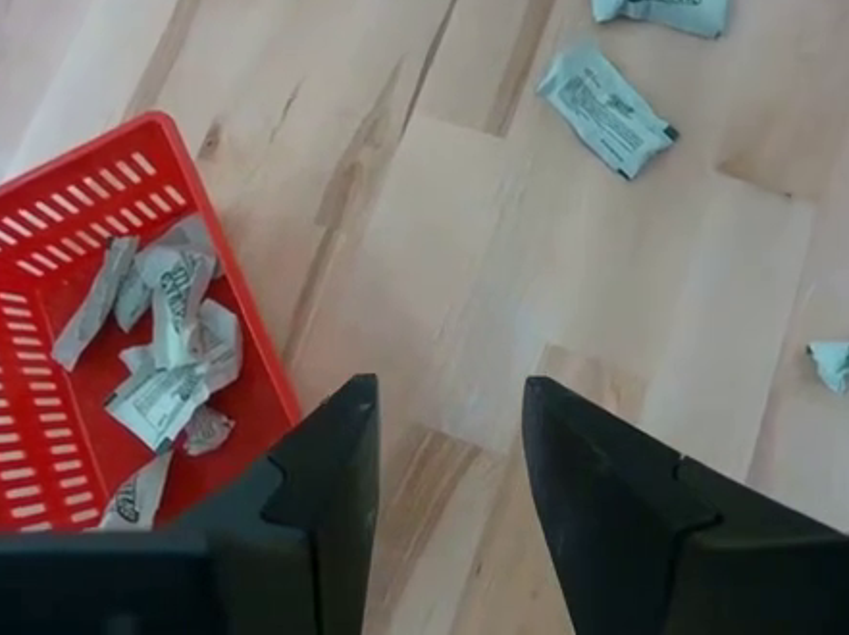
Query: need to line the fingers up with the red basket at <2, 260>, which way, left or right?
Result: left
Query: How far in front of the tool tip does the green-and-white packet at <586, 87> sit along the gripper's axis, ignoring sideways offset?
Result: 189 millimeters
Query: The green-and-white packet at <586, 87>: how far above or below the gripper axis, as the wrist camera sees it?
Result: up: 48 millimeters
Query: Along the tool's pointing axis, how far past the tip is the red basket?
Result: 147 millimeters
